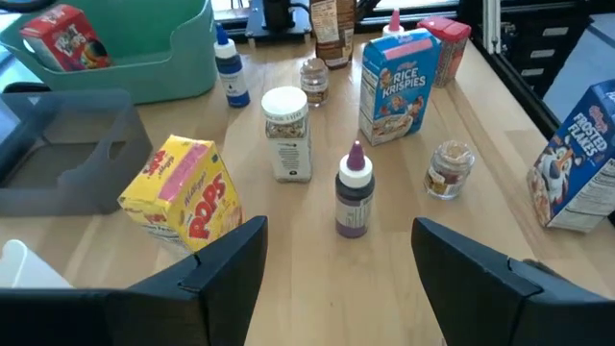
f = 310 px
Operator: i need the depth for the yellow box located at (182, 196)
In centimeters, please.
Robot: The depth is 23.0cm.
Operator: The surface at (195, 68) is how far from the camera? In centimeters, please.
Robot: The surface at (195, 68) sits about 46.7cm away.
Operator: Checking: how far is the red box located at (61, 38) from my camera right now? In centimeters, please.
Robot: It's about 43.3cm away.
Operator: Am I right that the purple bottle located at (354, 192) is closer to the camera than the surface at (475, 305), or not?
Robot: Nope
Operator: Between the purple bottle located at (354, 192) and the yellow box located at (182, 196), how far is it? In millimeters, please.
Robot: It's about 138mm.
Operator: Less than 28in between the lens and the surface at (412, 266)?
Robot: Yep
